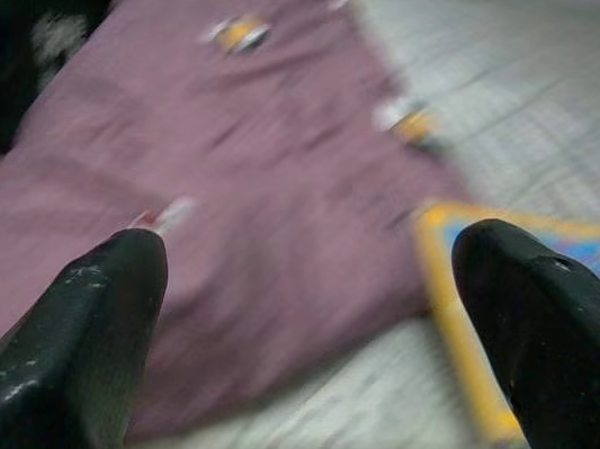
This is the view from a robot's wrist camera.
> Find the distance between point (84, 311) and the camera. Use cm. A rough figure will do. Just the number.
6
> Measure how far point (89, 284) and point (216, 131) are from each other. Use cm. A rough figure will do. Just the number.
39
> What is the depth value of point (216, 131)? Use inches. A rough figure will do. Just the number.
17
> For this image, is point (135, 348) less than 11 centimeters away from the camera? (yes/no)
yes
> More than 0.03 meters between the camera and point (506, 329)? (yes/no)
yes
